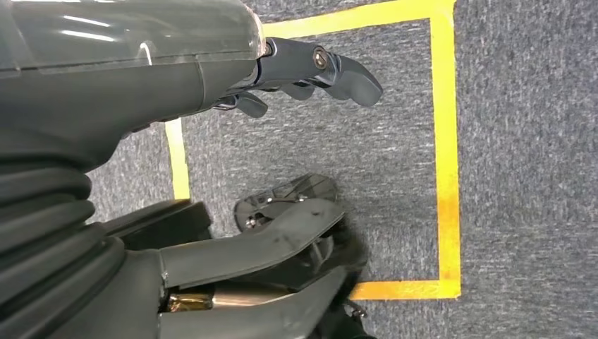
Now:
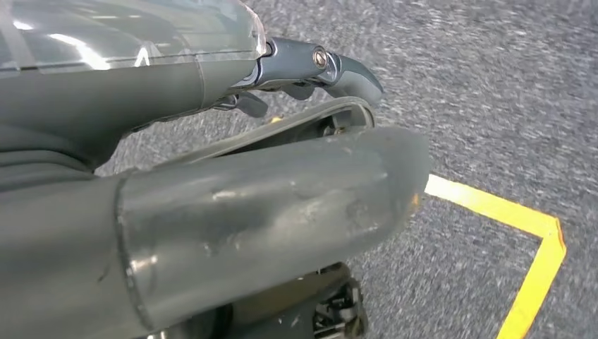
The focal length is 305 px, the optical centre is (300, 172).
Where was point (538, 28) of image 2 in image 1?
out of view
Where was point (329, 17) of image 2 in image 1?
out of view
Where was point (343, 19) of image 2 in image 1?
out of view
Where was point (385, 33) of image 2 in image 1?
out of view
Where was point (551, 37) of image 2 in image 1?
out of view
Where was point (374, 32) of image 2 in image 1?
out of view
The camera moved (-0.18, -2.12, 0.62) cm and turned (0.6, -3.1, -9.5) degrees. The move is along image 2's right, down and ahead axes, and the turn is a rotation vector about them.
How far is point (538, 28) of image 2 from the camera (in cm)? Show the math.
Same point in image 1: out of view, so can't triangulate
Depth by eye ≈ 19.9 cm
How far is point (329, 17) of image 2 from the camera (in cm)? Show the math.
Same point in image 1: out of view, so can't triangulate
Depth by eye ≈ 23.5 cm
